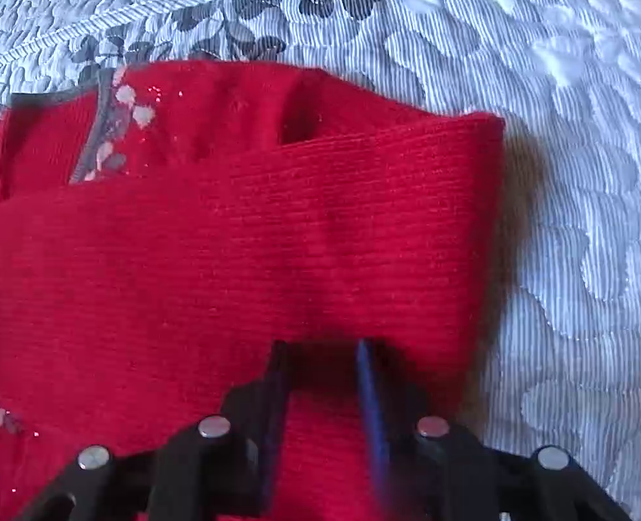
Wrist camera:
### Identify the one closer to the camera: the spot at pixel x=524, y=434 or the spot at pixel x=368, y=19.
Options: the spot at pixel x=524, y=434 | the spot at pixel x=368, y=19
the spot at pixel x=524, y=434

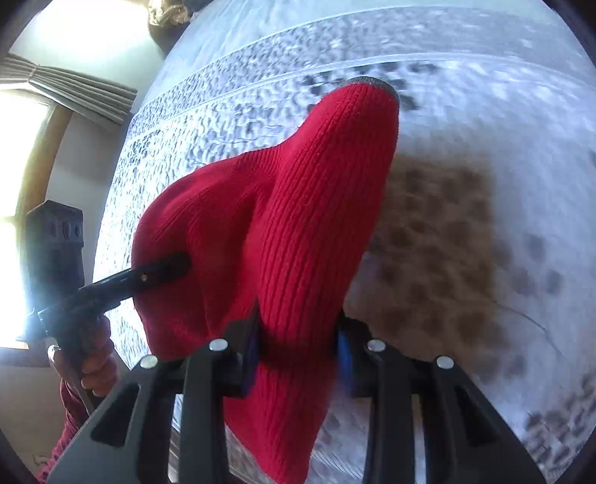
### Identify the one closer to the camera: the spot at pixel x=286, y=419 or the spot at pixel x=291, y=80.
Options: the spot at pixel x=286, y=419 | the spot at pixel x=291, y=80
the spot at pixel x=286, y=419

